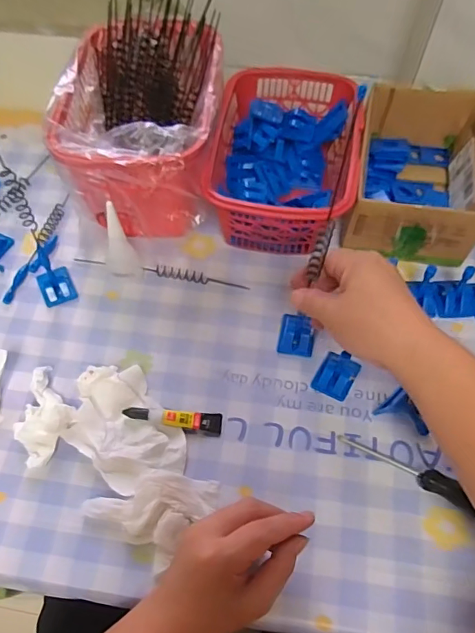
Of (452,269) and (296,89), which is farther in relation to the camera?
(296,89)

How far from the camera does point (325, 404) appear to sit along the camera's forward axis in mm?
434

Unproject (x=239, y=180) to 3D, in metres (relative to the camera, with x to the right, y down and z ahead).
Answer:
(-0.001, -0.143, 0.579)

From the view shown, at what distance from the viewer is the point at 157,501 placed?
0.35 meters

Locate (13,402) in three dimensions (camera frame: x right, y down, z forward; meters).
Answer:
(-0.214, 0.084, 0.419)

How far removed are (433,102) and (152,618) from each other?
597 mm

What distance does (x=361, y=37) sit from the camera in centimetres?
67.2

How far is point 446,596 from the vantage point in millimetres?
333

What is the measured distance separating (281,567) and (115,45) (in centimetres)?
55.8

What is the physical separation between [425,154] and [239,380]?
364 mm

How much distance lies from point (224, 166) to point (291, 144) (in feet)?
0.30

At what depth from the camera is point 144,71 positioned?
0.58m

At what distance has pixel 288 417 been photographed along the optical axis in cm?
42.3

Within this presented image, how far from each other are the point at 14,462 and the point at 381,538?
32.4 cm

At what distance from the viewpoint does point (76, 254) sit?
528mm

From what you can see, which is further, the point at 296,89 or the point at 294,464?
the point at 296,89

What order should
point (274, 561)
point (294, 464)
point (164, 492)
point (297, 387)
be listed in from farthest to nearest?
point (297, 387) > point (294, 464) > point (164, 492) > point (274, 561)

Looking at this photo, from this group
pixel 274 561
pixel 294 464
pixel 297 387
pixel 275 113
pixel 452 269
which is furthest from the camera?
pixel 275 113

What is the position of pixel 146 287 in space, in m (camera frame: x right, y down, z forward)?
(-0.099, -0.024, 0.506)

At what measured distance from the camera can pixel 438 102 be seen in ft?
1.96

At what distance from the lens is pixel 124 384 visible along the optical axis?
0.42m

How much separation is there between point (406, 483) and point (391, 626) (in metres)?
0.12

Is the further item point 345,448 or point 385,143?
point 385,143
